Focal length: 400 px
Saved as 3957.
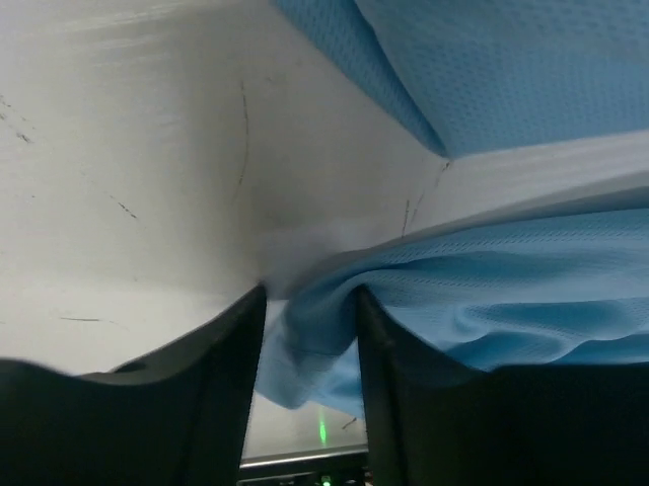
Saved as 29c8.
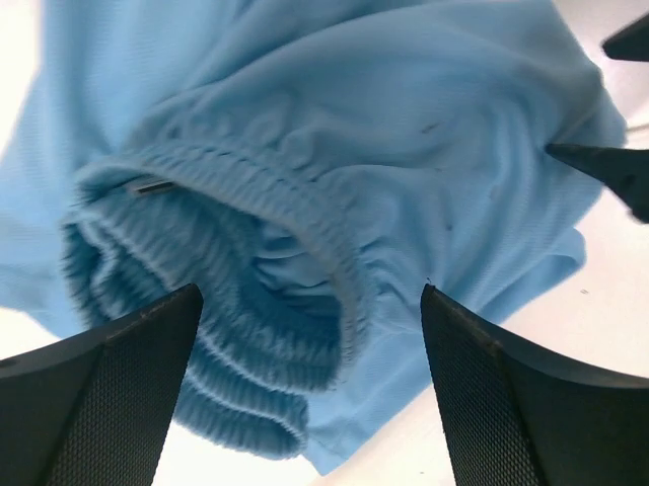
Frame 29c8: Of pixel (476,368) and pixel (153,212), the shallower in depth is pixel (476,368).
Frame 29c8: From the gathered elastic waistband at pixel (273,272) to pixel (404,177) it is 0.075 metres.
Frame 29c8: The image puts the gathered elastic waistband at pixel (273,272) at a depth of 0.190 metres.
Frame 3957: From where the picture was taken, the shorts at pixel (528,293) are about 0.133 metres away.
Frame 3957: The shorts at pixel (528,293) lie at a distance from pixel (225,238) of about 0.101 metres.
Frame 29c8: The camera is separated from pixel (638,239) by 0.255 metres.
